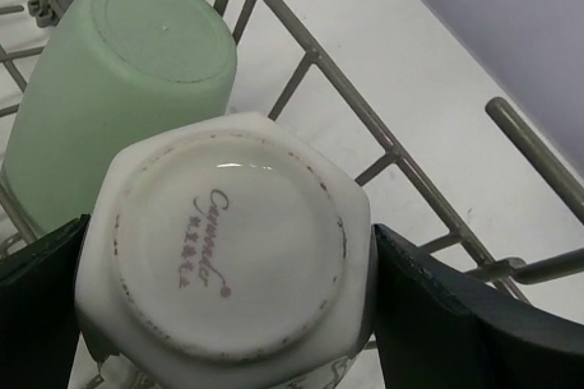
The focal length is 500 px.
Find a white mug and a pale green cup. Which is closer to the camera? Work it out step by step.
White mug: pixel (225, 272), depth ≈ 10.3 cm
Pale green cup: pixel (138, 61), depth ≈ 14.9 cm
Comparison: 10.3 < 14.9
Closer: white mug
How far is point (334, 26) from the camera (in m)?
0.381
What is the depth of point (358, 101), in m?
0.149
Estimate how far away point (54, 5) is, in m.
0.277
